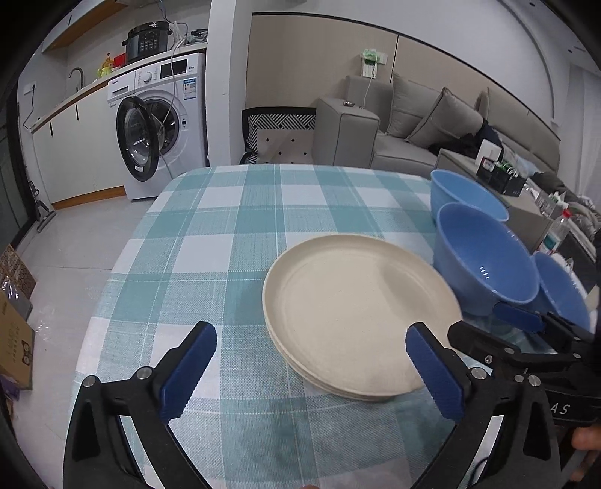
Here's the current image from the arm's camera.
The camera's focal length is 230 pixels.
Question: Need to know the nearer one: the surface at (x=195, y=85) or the surface at (x=475, y=285).
Answer: surface at (x=475, y=285)

Question: Looking at this photo, what's the depth of the surface at (x=253, y=403)? [millimetres] A rough figure will do. Digits only.
Answer: 163

Question: Of the surface at (x=265, y=66) and the surface at (x=502, y=219), which sits deeper in the scene?
Answer: surface at (x=265, y=66)

Question: what is distance of the surface at (x=488, y=183) to the camera
[millimetres] A rough figure will do. Digits only.
Answer: 538

Question: Compute the depth of the surface at (x=209, y=437) in camera coordinates. [millimetres] A rough figure will do. Digits only.
Answer: 133

Question: Could you tell me how far apart the surface at (x=475, y=285) and the surface at (x=195, y=85) really are? [millimetres] A rough figure will do. Digits only.
Answer: 1276

